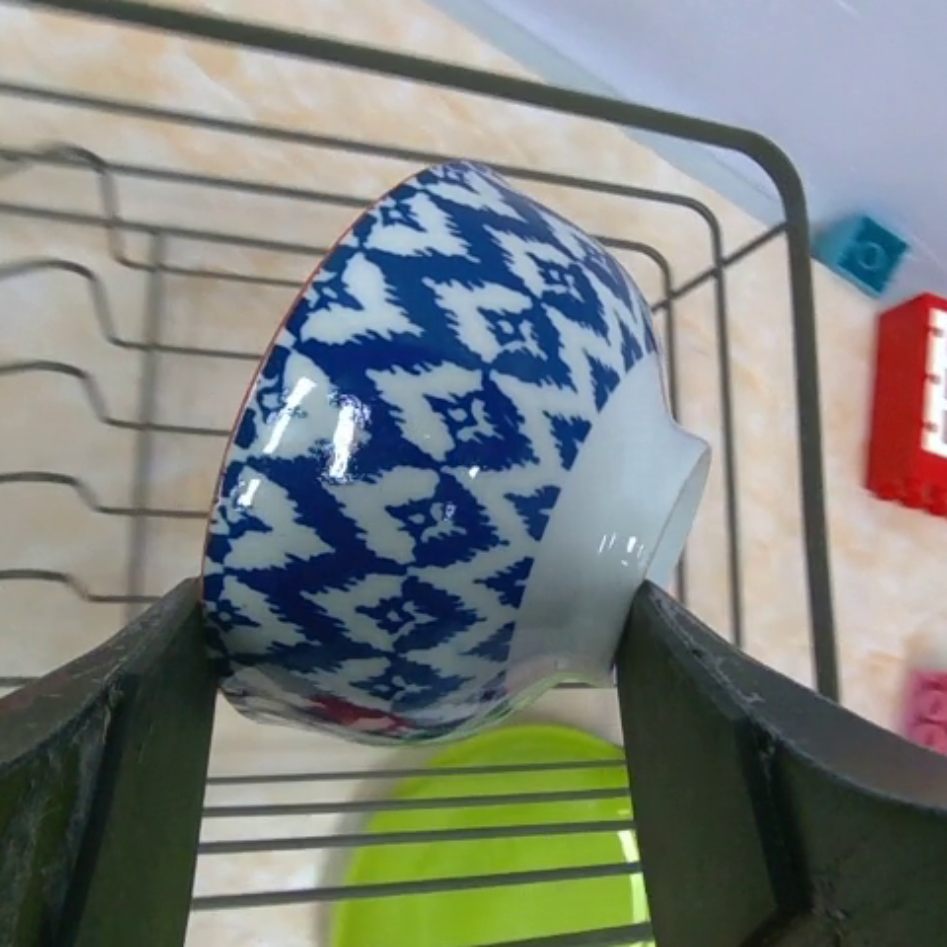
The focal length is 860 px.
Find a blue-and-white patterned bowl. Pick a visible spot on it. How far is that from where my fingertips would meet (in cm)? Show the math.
Where the fingertips would meet: pixel (425, 597), depth ≈ 14.9 cm
Blue-and-white patterned bowl: pixel (440, 444), depth ≈ 11.3 cm
Ahead = object depth - fingertip depth = 11.3 - 14.9 = -3.6 cm
Right of the fingertips ≈ 0.3 cm
Down from the fingertips ≈ -2.5 cm
Distance = √(ahead² + right² + down²) = √((-3.6)² + 0.3² + (-2.5)²) = 4.4 cm
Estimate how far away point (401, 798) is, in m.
0.323
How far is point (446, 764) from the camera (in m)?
0.328
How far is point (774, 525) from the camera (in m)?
0.401
